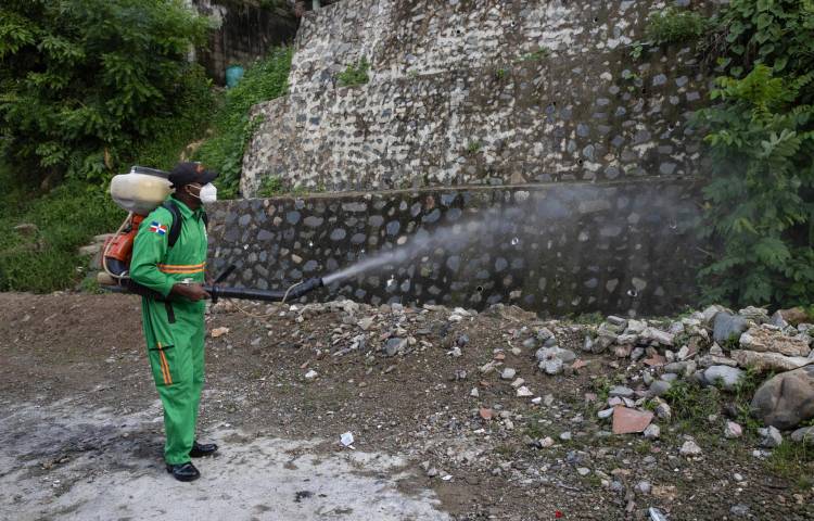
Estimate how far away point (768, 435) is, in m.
3.184
